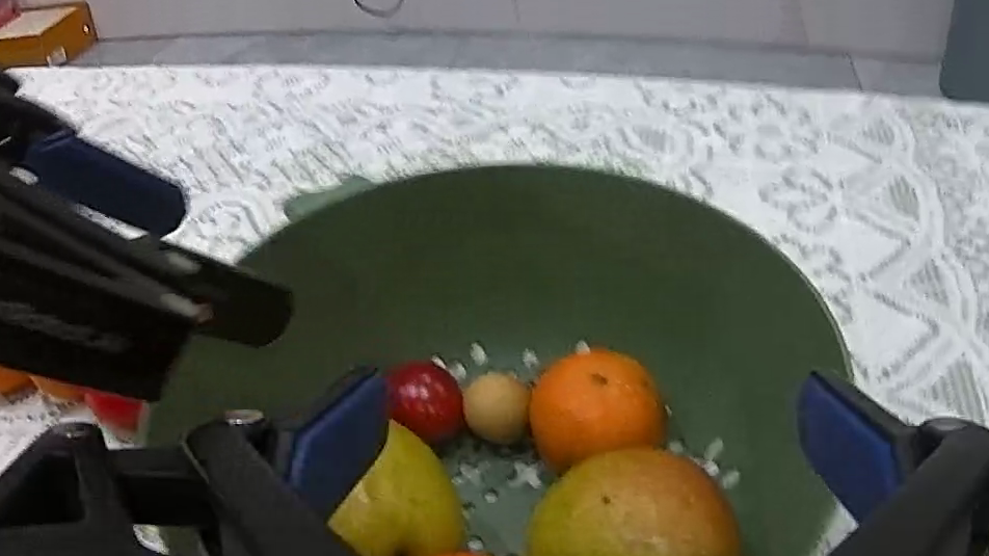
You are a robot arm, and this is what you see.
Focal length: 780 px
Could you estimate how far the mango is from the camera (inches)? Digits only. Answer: 7.2
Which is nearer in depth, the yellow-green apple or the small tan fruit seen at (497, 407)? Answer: yellow-green apple
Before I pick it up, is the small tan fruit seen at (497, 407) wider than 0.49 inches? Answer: yes
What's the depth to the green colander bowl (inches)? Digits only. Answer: 11.1
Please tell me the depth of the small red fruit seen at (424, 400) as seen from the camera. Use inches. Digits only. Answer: 10.4
